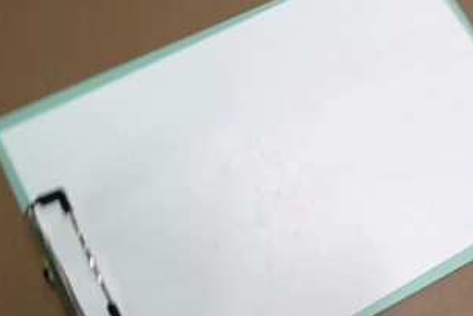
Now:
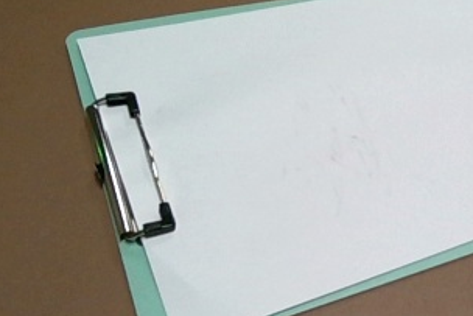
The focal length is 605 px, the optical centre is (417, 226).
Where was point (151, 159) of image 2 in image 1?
[90, 255]
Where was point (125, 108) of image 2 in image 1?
[58, 204]
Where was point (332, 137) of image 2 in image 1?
[258, 197]
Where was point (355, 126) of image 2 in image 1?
[279, 180]
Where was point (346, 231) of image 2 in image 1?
[280, 298]
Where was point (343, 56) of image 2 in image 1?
[260, 97]
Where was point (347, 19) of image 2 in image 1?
[260, 47]
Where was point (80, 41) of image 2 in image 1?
[2, 134]
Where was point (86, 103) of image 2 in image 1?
[22, 207]
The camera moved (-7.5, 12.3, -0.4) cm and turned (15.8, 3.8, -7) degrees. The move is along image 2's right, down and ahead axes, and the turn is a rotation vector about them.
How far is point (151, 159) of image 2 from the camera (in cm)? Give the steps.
In image 1: (90, 255)
Lens distortion: small
Without the rotation = (90, 255) rotated by (-15.8, -3.8, 7) degrees = (8, 386)
Parallax in y = 386 − 159 = 227 px
Pixels from centre = 386 − 226 = 160 px
Depth = (focal length × move down − pixels from centre × move ahead) / parallax = (605 × 12.3 − 160 × (-0.4)) / 227 = (7441.5 − (-64)) / 227 = 7505.5 / 227 = 33.1 cm
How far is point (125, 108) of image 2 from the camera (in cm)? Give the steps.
In image 1: (58, 204)
Lens distortion: small
Without the rotation = (58, 204) rotated by (-15.8, -3.8, 7) degrees = (-11, 326)
Parallax in y = 326 − 108 = 218 px
Pixels from centre = 326 − 226 = 100 px
Depth = (focal length × move down − pixels from centre × move ahead) / parallax = (605 × 12.3 − 100 × (-0.4)) / 218 = (7441.5 − (-40)) / 218 = 7481.5 / 218 = 34.3 cm
